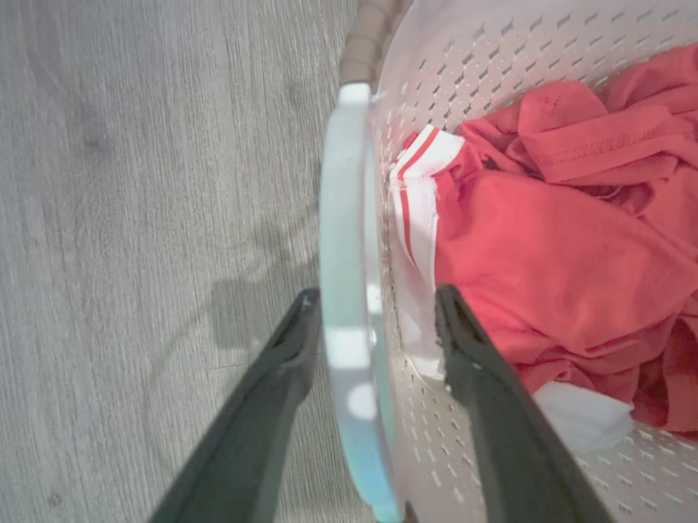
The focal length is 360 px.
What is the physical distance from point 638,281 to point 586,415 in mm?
74

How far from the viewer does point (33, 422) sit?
266 mm

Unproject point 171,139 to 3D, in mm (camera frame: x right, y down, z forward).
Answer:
(-120, -83, 254)

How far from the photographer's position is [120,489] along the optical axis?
26.4cm

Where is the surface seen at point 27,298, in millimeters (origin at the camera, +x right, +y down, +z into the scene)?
(-221, 26, 263)

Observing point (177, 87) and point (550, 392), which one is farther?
point (177, 87)

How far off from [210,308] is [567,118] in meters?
0.24

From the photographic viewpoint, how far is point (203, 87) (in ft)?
0.82

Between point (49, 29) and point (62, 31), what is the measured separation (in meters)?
0.01

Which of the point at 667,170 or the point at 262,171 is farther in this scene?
the point at 262,171

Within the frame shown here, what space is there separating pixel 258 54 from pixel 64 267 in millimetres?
198

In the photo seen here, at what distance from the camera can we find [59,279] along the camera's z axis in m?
0.26

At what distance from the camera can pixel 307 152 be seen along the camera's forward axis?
24.8cm

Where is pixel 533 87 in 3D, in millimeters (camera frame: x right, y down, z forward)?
(92, -88, 167)

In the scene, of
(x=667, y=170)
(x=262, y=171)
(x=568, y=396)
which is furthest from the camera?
(x=262, y=171)

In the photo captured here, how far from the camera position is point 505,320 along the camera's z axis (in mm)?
173

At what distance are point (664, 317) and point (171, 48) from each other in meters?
0.34

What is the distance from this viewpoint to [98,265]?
25.9 cm

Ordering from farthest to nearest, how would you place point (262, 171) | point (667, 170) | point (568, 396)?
point (262, 171)
point (568, 396)
point (667, 170)

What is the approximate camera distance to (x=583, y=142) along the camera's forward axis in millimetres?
159

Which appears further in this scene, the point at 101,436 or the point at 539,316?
the point at 101,436

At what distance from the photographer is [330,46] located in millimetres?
245

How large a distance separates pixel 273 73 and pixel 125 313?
0.632 feet
